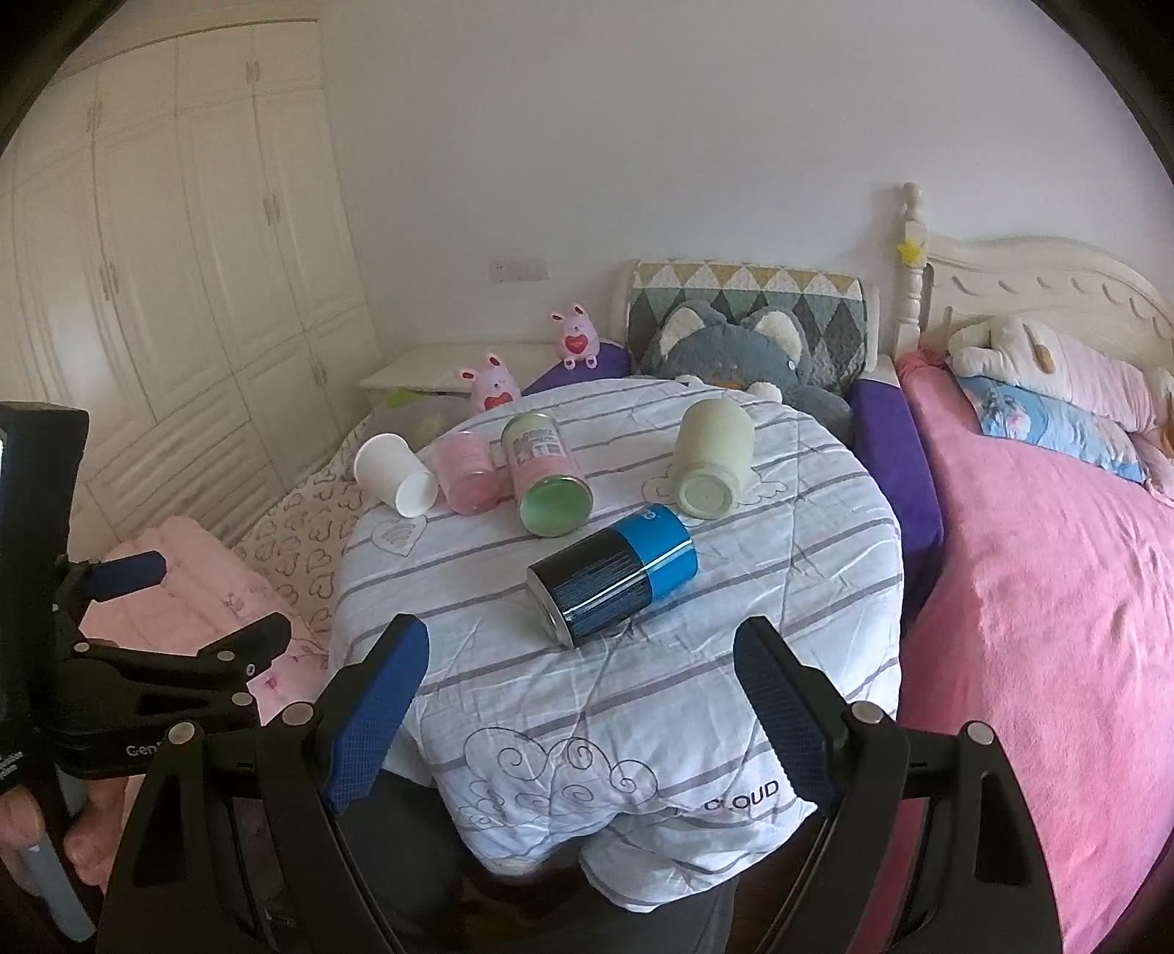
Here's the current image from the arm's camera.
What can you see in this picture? Several cups and cans lie on their sides on a striped white cloth in a bedroom, with black and blue gripper jaws in front of them.
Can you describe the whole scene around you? A bedroom holds a table covered with a white striped cloth, on which cups and cans are lying on their sides. A bed with pink bedding is on the right, tall cream cupboards are on the left, and a big grey plush toy sits behind the table. Black gripper parts with blue pads are in the foreground.
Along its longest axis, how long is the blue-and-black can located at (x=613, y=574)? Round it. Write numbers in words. Four inches
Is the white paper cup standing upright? No, the white cup is lying on its side.
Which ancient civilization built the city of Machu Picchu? The Inca built Machu Picchu.
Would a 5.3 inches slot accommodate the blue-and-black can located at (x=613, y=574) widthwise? Yes
